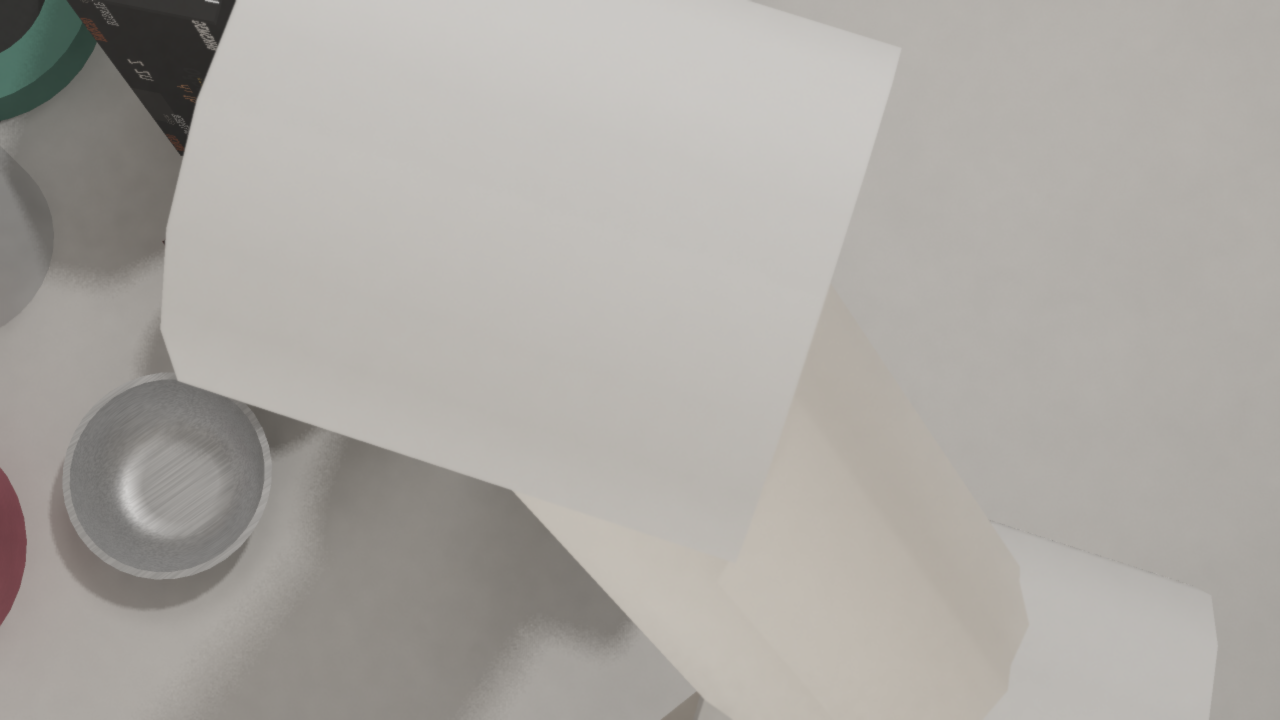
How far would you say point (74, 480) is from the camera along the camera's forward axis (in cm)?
82.4

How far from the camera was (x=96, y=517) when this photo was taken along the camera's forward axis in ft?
2.721

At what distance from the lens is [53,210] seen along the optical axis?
874 mm

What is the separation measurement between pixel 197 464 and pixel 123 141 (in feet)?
0.495

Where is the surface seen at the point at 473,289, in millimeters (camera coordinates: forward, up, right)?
(353, 13, -30)

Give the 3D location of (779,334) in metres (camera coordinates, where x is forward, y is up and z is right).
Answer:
(0.348, 0.004, 0.024)

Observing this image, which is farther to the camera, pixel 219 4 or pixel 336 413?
pixel 219 4

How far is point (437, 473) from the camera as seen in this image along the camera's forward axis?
850mm

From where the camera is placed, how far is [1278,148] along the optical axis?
881mm

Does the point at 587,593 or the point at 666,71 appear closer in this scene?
the point at 666,71

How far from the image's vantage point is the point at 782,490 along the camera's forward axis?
410mm

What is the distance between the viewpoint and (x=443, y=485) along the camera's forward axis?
2.787ft

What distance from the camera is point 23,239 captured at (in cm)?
83.0

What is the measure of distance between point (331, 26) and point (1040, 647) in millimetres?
237

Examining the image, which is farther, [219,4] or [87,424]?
[87,424]

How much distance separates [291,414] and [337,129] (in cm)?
6.8

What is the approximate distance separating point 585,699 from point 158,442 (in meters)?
0.213

